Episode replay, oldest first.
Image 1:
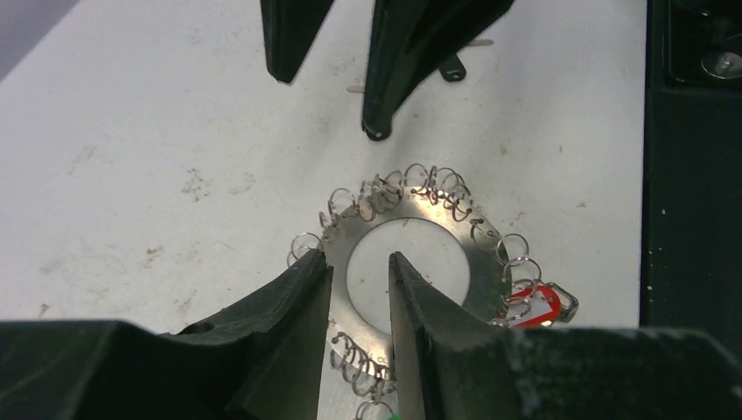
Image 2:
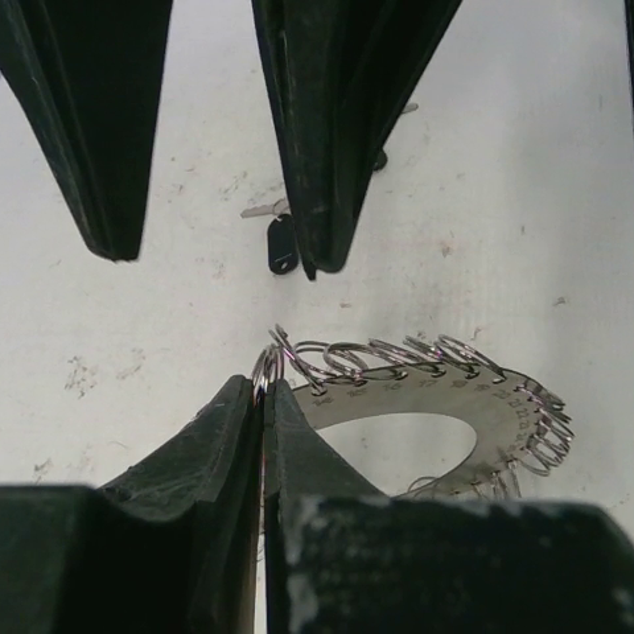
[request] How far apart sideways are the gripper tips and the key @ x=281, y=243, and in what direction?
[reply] Should be 0.3 centimeters right.
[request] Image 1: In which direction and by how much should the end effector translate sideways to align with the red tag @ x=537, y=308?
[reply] 11.2 centimeters right or so.
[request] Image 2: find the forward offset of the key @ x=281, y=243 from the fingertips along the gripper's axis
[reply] Around 20.2 centimeters to go.
